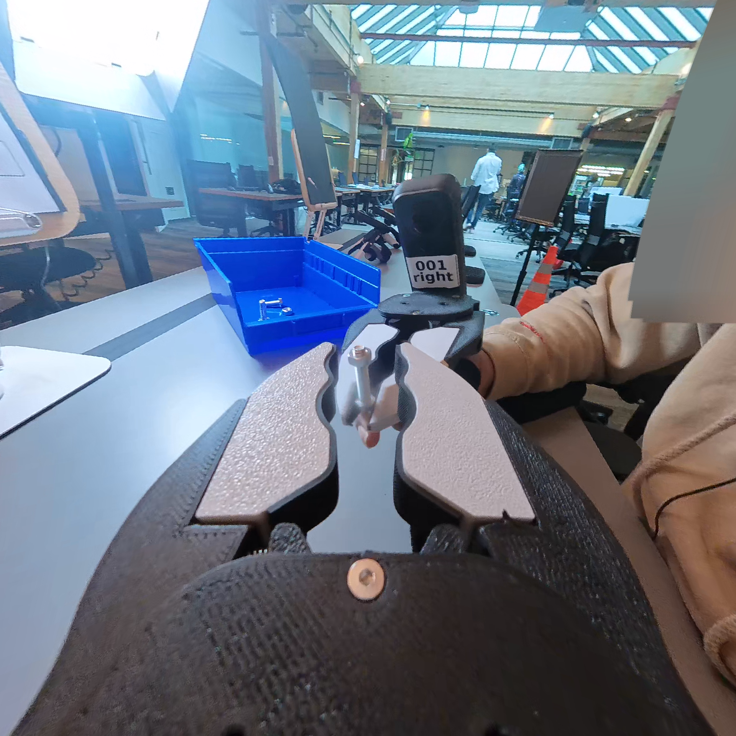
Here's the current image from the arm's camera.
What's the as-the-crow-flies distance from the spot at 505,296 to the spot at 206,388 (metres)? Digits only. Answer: 3.28
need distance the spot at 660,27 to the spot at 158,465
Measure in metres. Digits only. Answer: 7.63
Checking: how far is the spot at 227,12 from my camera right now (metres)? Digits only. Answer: 4.46
